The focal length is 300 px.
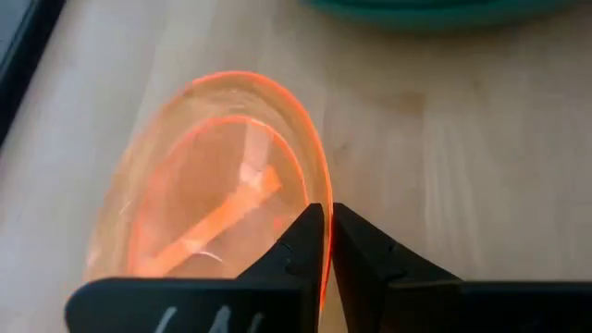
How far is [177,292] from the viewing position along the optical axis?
0.034 meters

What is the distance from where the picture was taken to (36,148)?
238 mm

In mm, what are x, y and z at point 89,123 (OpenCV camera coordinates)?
(-156, -34, 222)

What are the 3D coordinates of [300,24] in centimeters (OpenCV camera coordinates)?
(0.1, -8.5, 17.4)

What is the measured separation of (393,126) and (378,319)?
9.2 cm

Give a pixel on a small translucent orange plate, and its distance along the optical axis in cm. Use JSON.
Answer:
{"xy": [214, 203], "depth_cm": 15.2}

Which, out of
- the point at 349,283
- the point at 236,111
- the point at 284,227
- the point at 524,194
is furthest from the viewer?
the point at 236,111

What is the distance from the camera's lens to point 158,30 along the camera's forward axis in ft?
0.742

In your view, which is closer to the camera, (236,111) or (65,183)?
(236,111)

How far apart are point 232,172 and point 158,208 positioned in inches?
1.95

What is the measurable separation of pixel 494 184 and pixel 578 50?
62 millimetres

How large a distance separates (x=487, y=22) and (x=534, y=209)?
0.260 ft

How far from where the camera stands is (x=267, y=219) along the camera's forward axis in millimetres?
139

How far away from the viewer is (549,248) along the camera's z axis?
3.94 inches

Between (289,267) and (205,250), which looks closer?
(289,267)

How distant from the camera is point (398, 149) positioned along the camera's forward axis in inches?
5.12

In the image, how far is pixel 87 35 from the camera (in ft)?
0.869

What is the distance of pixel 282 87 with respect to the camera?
16.4cm
